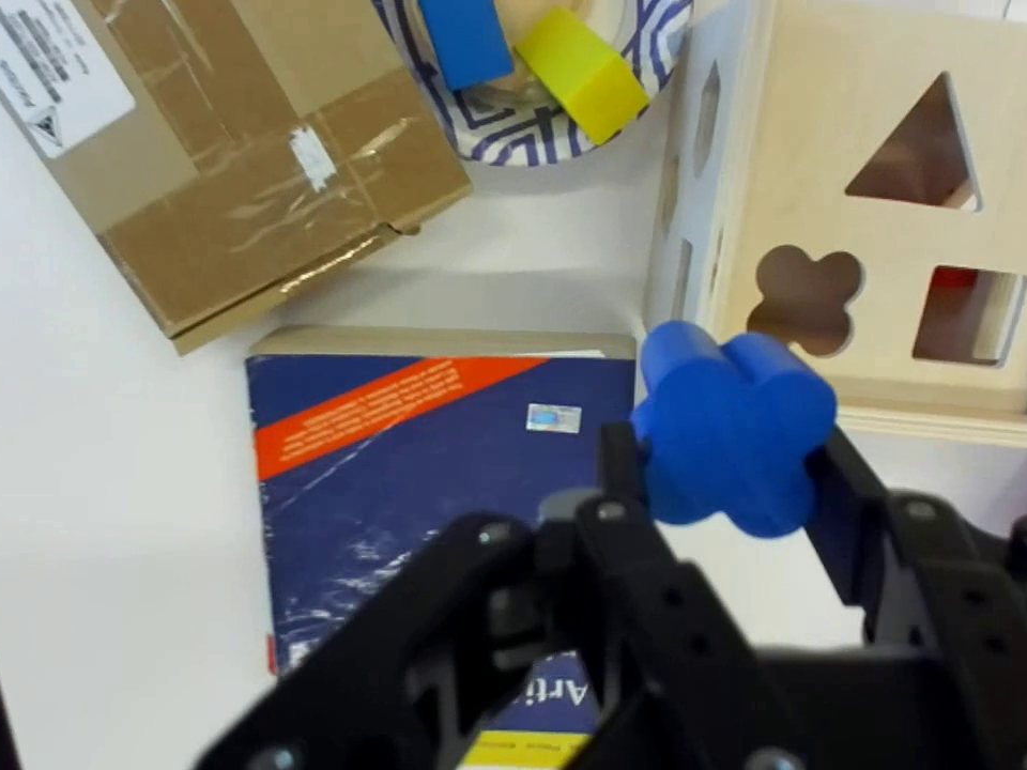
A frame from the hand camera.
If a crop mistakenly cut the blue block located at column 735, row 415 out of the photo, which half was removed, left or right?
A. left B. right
B

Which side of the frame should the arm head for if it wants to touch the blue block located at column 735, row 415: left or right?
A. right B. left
A

